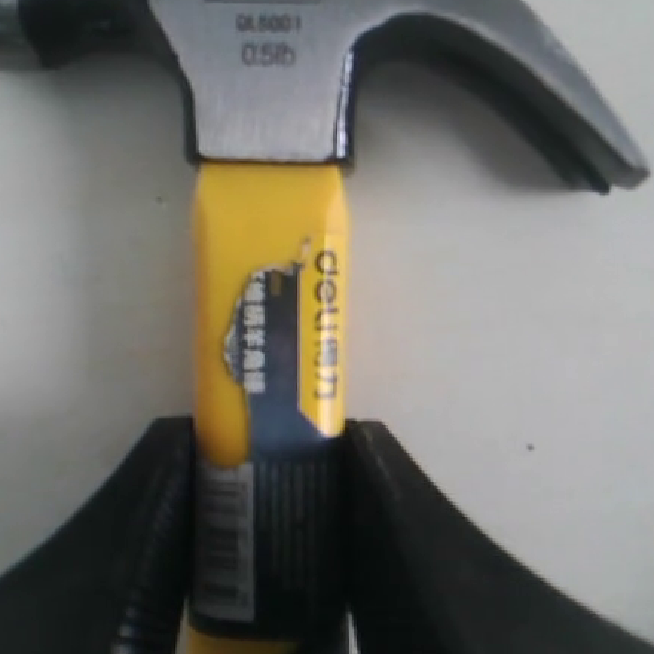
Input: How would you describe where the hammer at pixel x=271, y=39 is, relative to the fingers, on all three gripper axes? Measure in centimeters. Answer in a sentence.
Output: For the jaws to reach the hammer at pixel x=271, y=39, they need to travel 0 cm to the left, 7 cm up and 1 cm forward.
